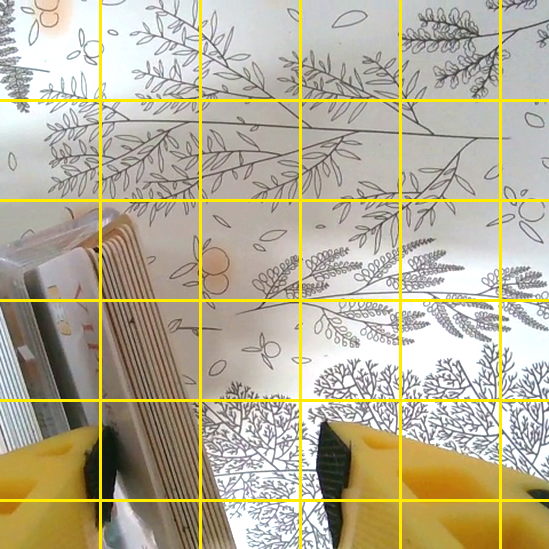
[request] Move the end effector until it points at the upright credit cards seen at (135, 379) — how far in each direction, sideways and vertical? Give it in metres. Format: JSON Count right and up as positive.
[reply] {"right_m": -0.016, "up_m": 0.017}
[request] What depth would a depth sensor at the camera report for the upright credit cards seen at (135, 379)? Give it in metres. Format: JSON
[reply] {"value_m": 0.086}
